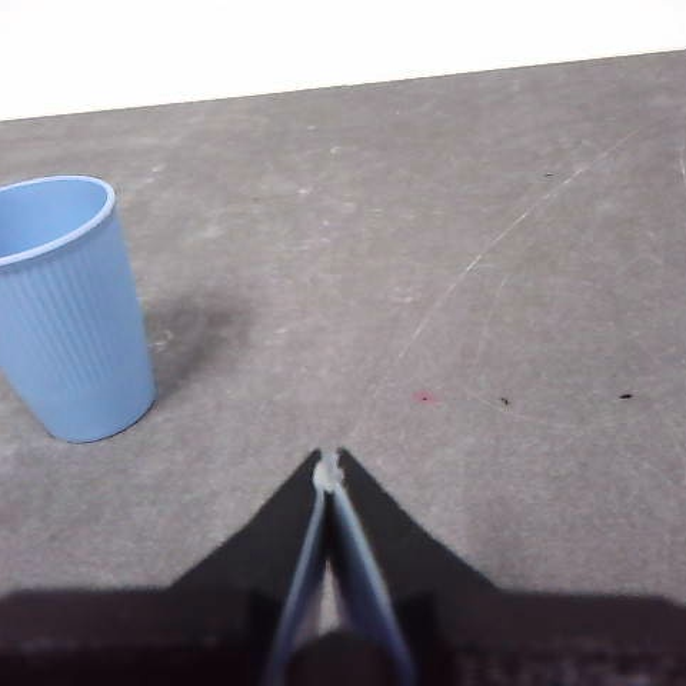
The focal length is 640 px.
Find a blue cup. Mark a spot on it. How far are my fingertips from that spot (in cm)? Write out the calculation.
Where the fingertips would meet: at (329, 465), depth ≈ 13.4 cm
Blue cup: at (27, 257), depth ≈ 24.4 cm
Forward = object depth − fingertip depth = 24.4 − 13.4 = 11.0 cm
Right of the fingertips ≈ -11.4 cm
Down from the fingertips ≈ -5.7 cm
Distance = √(forward² + right² + down²) = √(11.0² + (-11.4)² + (-5.7)²) = 16.8 cm
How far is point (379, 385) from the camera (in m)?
0.317
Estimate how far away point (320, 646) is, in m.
0.087
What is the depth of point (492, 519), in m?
0.247
